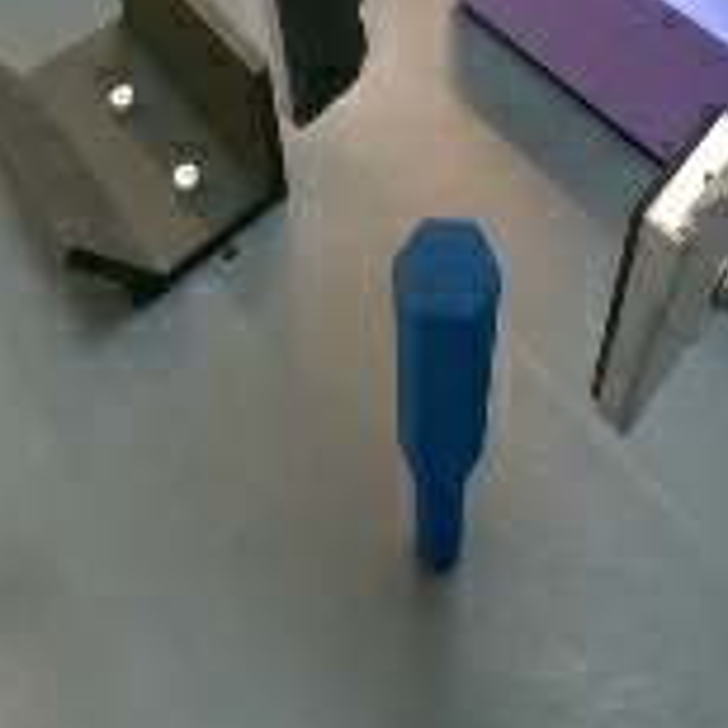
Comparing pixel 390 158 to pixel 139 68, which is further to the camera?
pixel 139 68

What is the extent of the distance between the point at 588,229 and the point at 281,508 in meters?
0.145

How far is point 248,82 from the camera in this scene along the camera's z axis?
272mm

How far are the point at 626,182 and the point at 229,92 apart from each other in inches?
6.35

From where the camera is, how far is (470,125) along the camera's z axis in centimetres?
31.8

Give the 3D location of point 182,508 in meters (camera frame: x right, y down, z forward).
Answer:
(-0.059, 0.035, 0.245)

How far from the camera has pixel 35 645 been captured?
0.228m

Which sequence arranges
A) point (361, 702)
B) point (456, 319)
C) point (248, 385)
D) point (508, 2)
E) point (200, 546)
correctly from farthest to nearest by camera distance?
point (508, 2), point (248, 385), point (200, 546), point (361, 702), point (456, 319)

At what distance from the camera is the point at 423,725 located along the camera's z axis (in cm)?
20.8

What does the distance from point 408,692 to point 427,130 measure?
18.1cm

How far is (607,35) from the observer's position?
0.954ft

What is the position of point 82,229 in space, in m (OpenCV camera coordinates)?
(-0.097, -0.035, 0.263)

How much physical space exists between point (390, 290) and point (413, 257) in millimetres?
127

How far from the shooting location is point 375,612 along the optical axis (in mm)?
224

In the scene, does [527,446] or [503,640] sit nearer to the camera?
[503,640]

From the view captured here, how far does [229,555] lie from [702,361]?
0.171 meters

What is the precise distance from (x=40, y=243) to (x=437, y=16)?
7.59 inches

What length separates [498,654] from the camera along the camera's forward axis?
216mm

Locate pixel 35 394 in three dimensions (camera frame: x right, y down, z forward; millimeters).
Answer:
(-115, 8, 269)

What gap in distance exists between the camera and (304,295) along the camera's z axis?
0.281 metres

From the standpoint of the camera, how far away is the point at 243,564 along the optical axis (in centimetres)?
23.4

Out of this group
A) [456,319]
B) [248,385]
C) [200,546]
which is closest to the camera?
[456,319]

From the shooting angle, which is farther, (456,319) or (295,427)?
(295,427)
